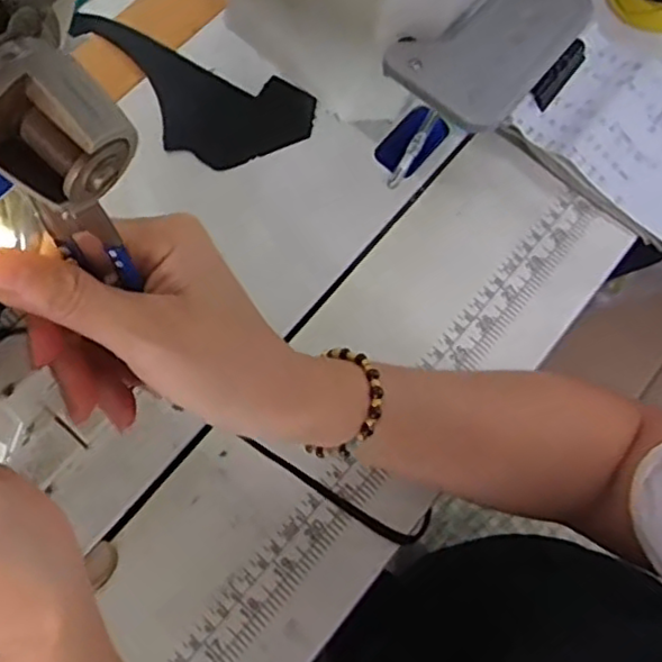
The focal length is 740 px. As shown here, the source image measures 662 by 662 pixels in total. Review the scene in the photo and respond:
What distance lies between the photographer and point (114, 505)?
405mm

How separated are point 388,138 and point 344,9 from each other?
0.11 meters

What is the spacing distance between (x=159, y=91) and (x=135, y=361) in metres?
0.28

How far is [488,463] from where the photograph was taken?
348mm

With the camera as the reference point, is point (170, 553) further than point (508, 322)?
No

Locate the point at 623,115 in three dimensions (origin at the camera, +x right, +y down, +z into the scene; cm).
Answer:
(19.0, -14.2, 49.3)

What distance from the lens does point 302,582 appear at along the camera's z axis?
0.39 meters

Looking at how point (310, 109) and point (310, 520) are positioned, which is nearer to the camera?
point (310, 520)

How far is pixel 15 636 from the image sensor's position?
238 millimetres

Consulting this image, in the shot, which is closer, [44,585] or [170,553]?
[44,585]

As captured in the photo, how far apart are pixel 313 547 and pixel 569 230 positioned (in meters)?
0.25

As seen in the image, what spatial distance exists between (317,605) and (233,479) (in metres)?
0.08

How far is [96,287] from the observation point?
228 mm

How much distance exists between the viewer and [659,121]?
50.0 centimetres

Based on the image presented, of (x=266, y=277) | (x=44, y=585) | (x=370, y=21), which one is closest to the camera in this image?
(x=44, y=585)

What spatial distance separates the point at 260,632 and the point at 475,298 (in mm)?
223

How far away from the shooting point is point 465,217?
48.6cm

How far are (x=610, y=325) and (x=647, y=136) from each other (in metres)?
1.01

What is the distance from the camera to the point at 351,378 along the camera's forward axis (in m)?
0.30

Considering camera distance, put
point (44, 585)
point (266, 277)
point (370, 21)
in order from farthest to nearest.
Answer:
point (266, 277) → point (370, 21) → point (44, 585)

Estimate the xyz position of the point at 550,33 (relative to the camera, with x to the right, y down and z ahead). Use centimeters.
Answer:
(11.7, -16.0, 39.7)

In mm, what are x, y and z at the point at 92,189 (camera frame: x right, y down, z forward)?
(-37, -22, 112)

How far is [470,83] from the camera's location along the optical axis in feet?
1.29
